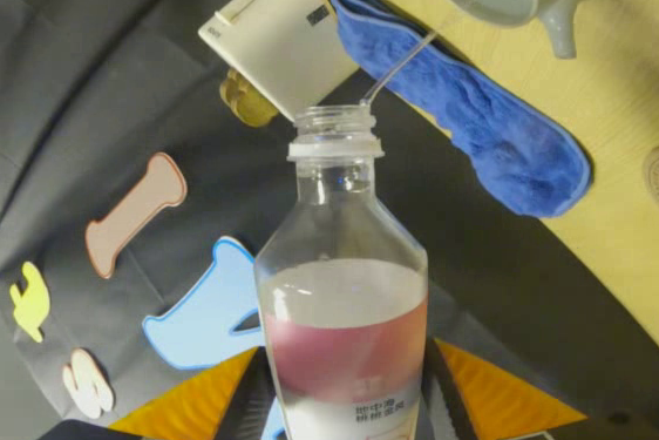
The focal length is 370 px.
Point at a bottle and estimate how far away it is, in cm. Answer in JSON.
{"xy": [340, 263], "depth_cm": 10.9}
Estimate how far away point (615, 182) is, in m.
0.259
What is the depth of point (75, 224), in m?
0.578
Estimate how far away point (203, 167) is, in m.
0.572
